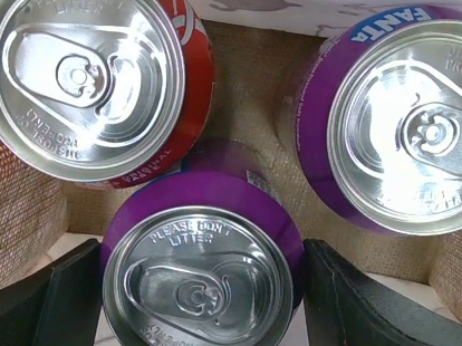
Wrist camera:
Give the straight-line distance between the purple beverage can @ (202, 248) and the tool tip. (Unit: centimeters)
About 3.3 centimeters.
